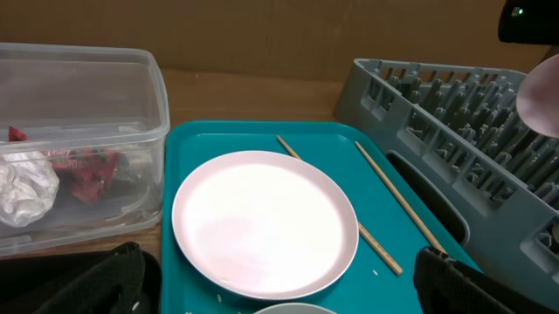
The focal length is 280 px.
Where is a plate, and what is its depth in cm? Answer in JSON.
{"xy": [266, 230], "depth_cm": 28.6}
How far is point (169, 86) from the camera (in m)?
0.494
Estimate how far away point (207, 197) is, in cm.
29.9
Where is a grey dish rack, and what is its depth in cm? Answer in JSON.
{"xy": [492, 174], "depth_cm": 29.3}
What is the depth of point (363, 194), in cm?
36.2
